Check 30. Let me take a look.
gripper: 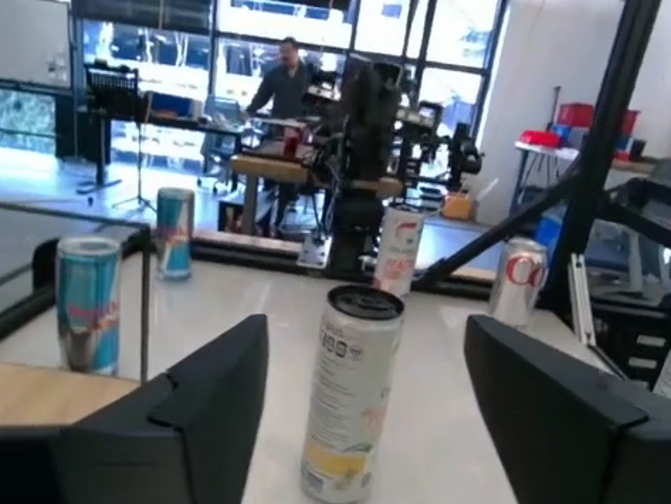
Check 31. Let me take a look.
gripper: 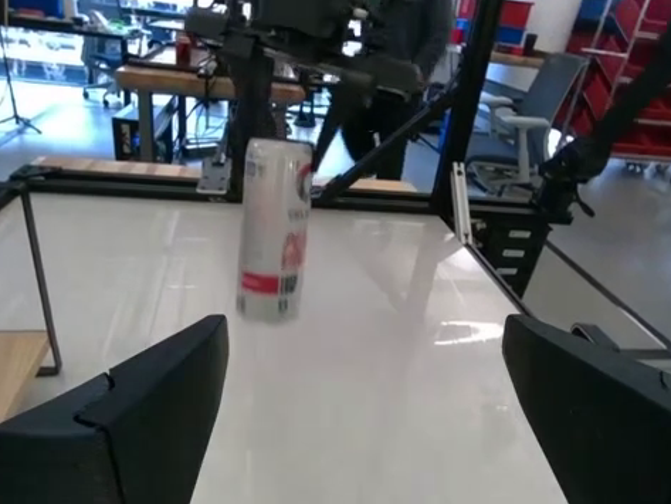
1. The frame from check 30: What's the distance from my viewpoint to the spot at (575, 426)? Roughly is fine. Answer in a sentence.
The camera is separated from the spot at (575, 426) by 3 in.
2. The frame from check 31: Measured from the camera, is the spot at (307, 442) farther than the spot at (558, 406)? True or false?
True
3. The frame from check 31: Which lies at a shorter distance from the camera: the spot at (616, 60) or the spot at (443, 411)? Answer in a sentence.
Depth-wise, of the spot at (616, 60) and the spot at (443, 411), the nearer is the spot at (443, 411).
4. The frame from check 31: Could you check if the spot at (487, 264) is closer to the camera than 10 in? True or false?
False
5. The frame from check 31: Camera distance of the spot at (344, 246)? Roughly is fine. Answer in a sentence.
The spot at (344, 246) has a depth from the camera of 29 in.
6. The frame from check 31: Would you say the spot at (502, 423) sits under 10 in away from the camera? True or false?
False
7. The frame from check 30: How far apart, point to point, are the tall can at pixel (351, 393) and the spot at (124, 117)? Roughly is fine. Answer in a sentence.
The estimated distance from the spot at (124, 117) to the tall can at pixel (351, 393) is 167 in.
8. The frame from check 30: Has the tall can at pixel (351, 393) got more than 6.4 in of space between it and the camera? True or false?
True
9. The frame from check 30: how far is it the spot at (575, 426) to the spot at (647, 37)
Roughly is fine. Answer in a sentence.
The 3D distance between the spot at (575, 426) and the spot at (647, 37) comes to 30 in.
